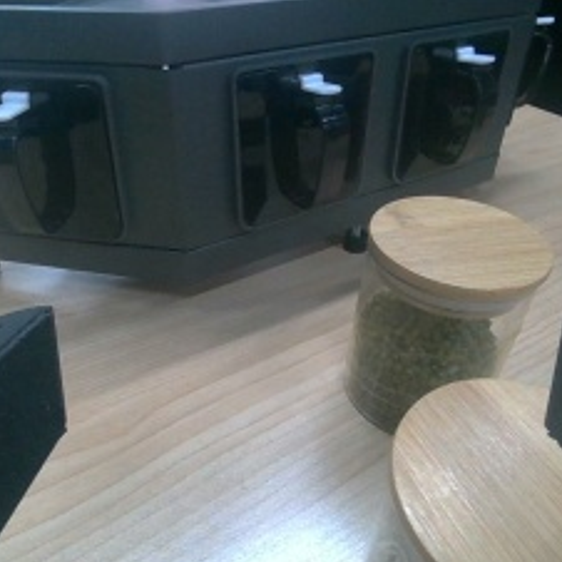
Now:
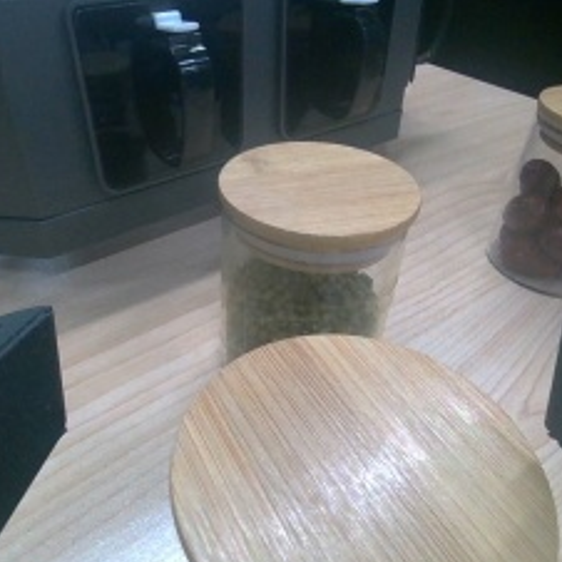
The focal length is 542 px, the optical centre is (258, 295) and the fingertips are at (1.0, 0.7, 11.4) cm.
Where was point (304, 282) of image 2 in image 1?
[430, 321]
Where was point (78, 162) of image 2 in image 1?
[222, 203]
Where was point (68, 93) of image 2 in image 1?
[224, 144]
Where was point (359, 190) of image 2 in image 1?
[495, 245]
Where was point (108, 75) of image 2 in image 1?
[256, 129]
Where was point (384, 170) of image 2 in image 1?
[515, 227]
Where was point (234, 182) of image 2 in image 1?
[385, 235]
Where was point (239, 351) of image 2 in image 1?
[371, 380]
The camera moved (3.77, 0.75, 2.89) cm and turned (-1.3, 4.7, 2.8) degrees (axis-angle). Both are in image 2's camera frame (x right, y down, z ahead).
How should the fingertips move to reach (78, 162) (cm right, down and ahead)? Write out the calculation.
Same point in image 1: (222, 203)
Lens distortion: small
With the camera's turn undone = (222, 203) rotated by (1.3, -4.7, -2.8) degrees = (172, 192)
Disparity in x = 172 - 78 = 94 px
Pixels from centre = 172 - 258 = -86 px
Depth = (focal length * move right - pixels from centre * move ahead) / disparity = (542 * 3.77 - (-86) * 2.89) / 94 = (2043.34 - (-248.54)) / 94 = 2291.88 / 94 = 24.4 cm
Right of the camera = (x - centre x) * depth / focal length = (78 - 258) * 24.4 / 542 = -8.1 cm
Down from the camera = (y - centre y) * depth / focal length = (162 - 295) * 24.4 / 542 = -6.0 cm
From the fingertips = (right, down, depth) - fingertips = (-8.1, -6.0, 24.4) - (1.0, 0.7, 11.4) = (-9.1, -6.7, 13.0) cm
Between the fingers? no
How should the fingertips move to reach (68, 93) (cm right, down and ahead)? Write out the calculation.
Same point in image 1: (224, 144)
Lens distortion: small
With the camera's turn undone = (224, 144) rotated by (1.3, -4.7, -2.8) degrees = (171, 132)
Disparity in x = 171 - 68 = 103 px
Pixels from centre = 171 - 258 = -87 px
Depth = (focal length * move right - pixels from centre * move ahead) / disparity = (542 * 3.77 - (-87) * 2.89) / 103 = (2043.34 - (-251.43)) / 103 = 2294.77 / 103 = 22.3 cm
Right of the camera = (x - centre x) * depth / focal length = (68 - 258) * 22.3 / 542 = -7.8 cm
Down from the camera = (y - centre y) * depth / focal length = (93 - 295) * 22.3 / 542 = -8.3 cm
From the fingertips = (right, down, depth) - fingertips = (-7.8, -8.3, 22.3) - (1.0, 0.7, 11.4) = (-8.8, -9.0, 10.9) cm
Between the fingers? no
